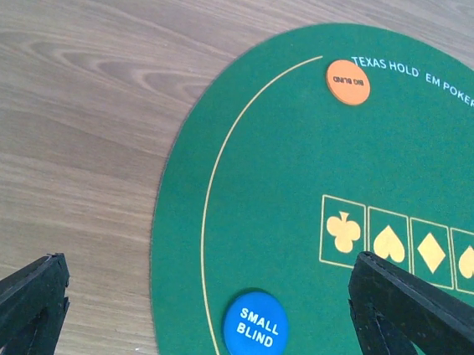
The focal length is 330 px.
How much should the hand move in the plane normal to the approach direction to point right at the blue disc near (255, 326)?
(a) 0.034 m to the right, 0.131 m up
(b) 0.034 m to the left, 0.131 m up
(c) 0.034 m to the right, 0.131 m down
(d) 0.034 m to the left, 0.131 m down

c

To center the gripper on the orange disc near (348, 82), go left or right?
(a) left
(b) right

b

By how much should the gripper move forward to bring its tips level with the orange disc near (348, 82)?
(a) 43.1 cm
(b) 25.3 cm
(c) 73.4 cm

b

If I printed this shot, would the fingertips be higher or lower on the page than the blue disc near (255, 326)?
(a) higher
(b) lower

a

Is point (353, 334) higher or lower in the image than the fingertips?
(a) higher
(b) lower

b

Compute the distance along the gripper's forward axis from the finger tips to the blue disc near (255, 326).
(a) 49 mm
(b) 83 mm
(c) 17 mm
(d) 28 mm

b

